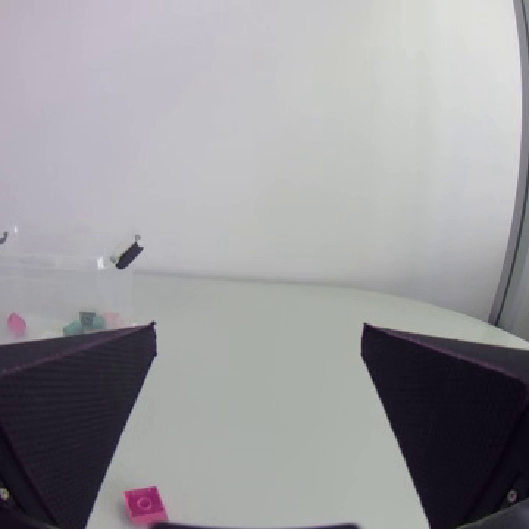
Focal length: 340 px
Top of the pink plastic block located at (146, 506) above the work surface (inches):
1.0
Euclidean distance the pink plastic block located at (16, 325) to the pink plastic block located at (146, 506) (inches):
14.4
